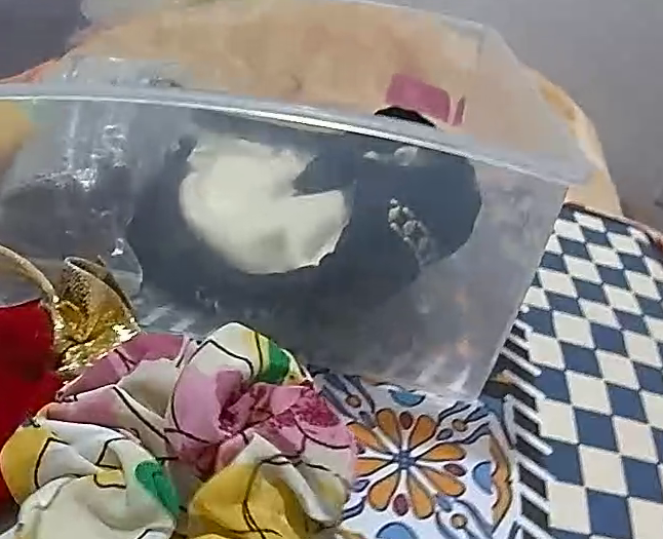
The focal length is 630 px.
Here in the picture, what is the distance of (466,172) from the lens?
133 mm

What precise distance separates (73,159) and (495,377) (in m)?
0.131

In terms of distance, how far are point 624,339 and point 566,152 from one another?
4.13 inches

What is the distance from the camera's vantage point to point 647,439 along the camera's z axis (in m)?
0.178

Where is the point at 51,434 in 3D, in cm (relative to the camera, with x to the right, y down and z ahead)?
(-5.0, 2.9, 10.2)

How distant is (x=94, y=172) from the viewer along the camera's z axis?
14.4 centimetres

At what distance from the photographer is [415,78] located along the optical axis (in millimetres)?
275

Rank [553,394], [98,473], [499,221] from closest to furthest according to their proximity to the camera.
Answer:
[98,473]
[499,221]
[553,394]

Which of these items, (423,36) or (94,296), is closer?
(94,296)

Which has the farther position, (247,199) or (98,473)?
(247,199)

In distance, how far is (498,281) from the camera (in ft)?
0.486

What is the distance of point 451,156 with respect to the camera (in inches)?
5.16

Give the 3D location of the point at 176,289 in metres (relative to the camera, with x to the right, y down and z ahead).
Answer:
(-0.041, 0.005, 0.164)

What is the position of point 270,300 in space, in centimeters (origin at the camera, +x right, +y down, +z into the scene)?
(-1.6, 0.8, 16.2)

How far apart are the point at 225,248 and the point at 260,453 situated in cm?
6.4

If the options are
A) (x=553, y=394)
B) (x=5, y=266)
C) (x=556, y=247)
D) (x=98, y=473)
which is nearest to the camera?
(x=98, y=473)

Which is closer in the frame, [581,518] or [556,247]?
[581,518]

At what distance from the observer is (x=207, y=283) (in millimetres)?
161

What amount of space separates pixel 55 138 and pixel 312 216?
0.062 metres

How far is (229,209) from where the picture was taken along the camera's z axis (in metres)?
0.147

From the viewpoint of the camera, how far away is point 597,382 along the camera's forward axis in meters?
0.195

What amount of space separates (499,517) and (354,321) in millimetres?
61

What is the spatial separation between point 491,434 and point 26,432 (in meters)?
0.120
